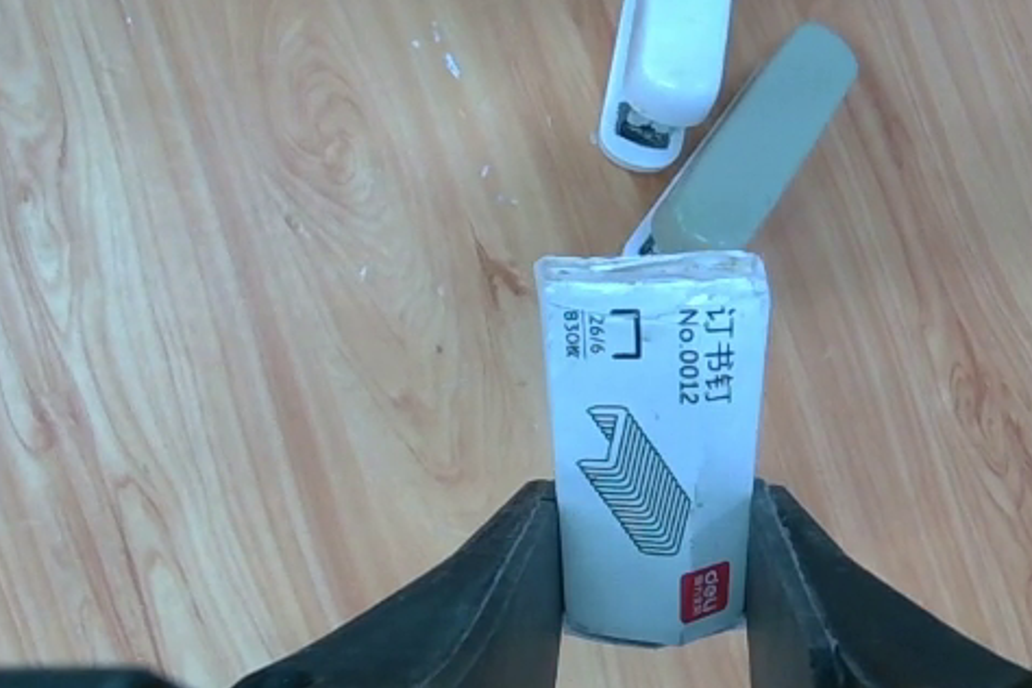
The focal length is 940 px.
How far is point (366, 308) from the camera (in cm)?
30.4
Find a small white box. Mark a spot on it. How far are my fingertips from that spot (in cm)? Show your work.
Where the fingertips would meet: at (613, 508), depth ≈ 14.9 cm
Small white box: at (656, 323), depth ≈ 12.1 cm
Forward = object depth - fingertip depth = 12.1 - 14.9 = -2.8 cm
Right of the fingertips ≈ 0.7 cm
Down from the fingertips ≈ -2.7 cm
Straight-line distance = √(forward² + right² + down²) = √((-2.8)² + 0.7² + (-2.7)²) = 4.0 cm
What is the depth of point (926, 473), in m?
0.352
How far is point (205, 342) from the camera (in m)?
0.290
